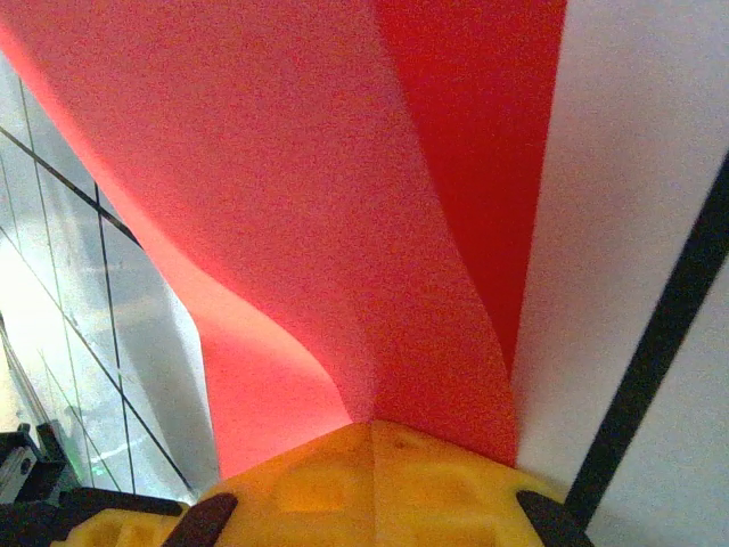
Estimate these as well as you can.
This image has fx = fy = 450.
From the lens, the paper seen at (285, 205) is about 0.09 meters away.
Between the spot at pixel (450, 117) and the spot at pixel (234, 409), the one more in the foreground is the spot at pixel (450, 117).
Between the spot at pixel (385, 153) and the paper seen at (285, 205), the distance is 0.03 meters.
